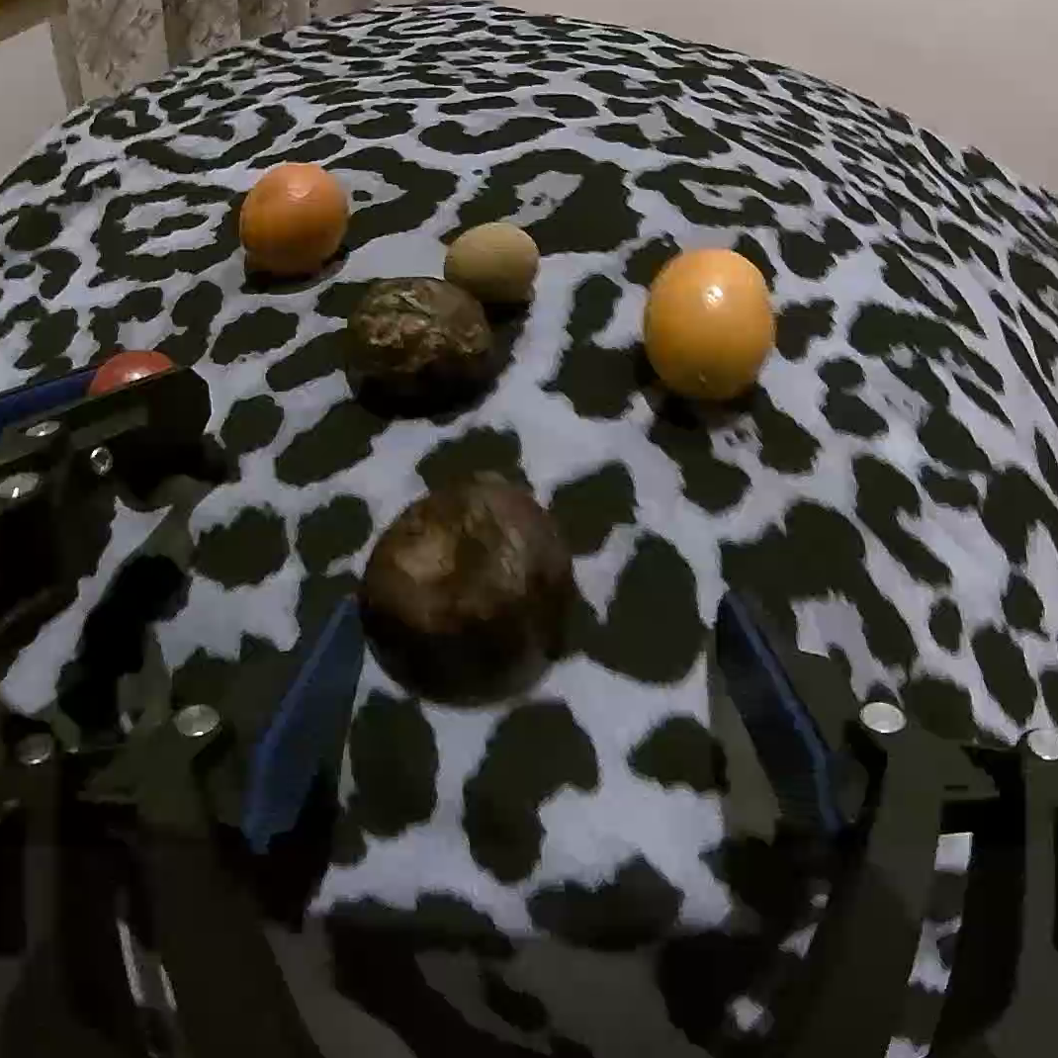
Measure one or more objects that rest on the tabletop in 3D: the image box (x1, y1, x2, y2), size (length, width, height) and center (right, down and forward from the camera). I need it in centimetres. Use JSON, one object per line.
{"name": "dark brown round fruit", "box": [362, 473, 573, 703], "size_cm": [3.9, 3.6, 2.5], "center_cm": [-1.2, 1.4, 11.7]}
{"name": "dark brown round fruit", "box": [348, 277, 495, 409], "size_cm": [3.6, 3.1, 2.1], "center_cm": [-2.8, -4.7, 15.2]}

